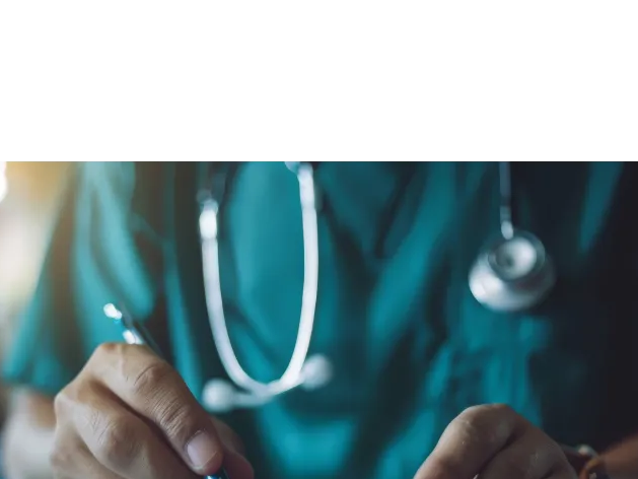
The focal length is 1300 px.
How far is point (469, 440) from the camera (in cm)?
58.6
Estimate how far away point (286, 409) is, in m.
0.67
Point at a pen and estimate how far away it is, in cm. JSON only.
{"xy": [145, 340], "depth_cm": 63.6}
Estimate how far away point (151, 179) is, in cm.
64.2
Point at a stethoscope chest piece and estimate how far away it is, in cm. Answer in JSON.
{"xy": [512, 274], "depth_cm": 65.7}
